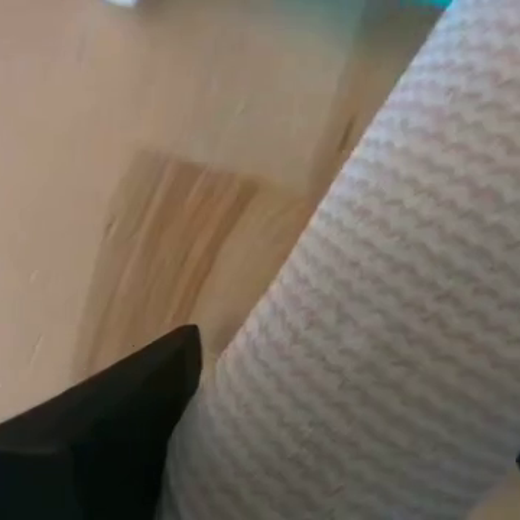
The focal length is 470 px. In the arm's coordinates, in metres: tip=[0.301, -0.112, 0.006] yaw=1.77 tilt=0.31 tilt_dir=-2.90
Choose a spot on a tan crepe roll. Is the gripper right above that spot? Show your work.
Tan crepe roll: pixel (441, 275)
Going straight down, the gripper lands at: (343, 347)
Error right in the image ≈ 0.012 m
Error up in the image ≈ 0.019 m
Image right, in the arm's axes = (cos(yaw), sin(yaw)) = (cos(1.77), sin(1.77)) = (-0.198, 0.980)
Image up, in the arm's axes = (-sin(yaw), cos(yaw)) = (-0.980, -0.198)
Move = error right · image right + error up · image up = 0.012 · (-0.198, 0.980) + 0.019 · (-0.980, -0.198) = (-0.021, 0.008) m
Goal = tip + move = (0.301, -0.112) + (-0.021, 0.008) = (0.280, -0.104) m
Distance to move = √((-0.021)² + 0.008²) = 0.022 m
Lined up (within 0.02 m)? 0.022 ≥ 0.02, so no
